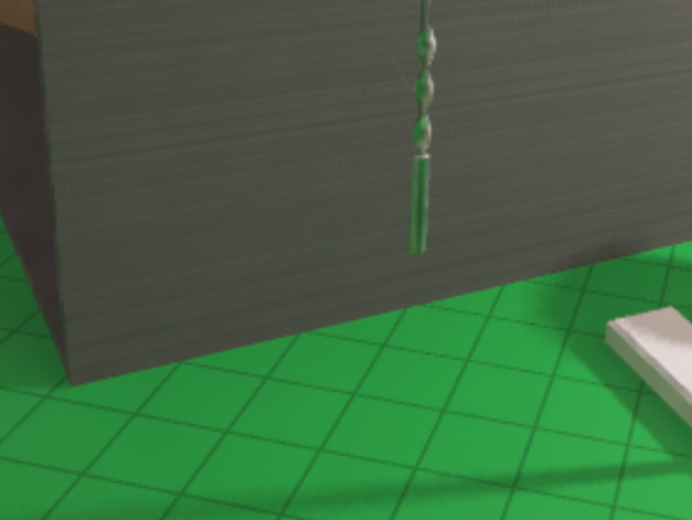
Which is farther away in this picture, the point at (30, 97) or the point at (230, 119)? Answer: point at (30, 97)
distance the point at (648, 8) and the point at (230, 119)
Answer in cm. Round it. Number only. Answer: 17
Depth reading at the point at (648, 8)? Answer in cm. Round it. Number only. Answer: 47
Compare the point at (217, 260) with the point at (28, 171): which one is closer to the camera? Answer: point at (217, 260)
Find the distance between the point at (193, 151) and the camera. Answer in cm. Round it. Number only. Answer: 42
What's the camera's distance to the point at (370, 272)? Answer in cm. Round it. Number only. Answer: 47
Distance between the point at (30, 97) and the point at (193, 151) please
Answer in cm. Round it. Number only. Answer: 26
